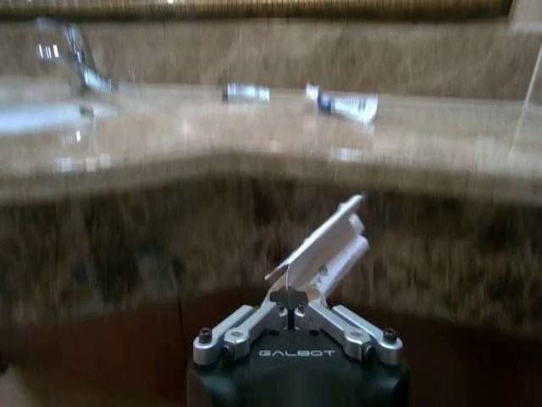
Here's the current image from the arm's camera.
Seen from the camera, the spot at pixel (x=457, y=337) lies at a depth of three hundred ninety-nine millimetres.
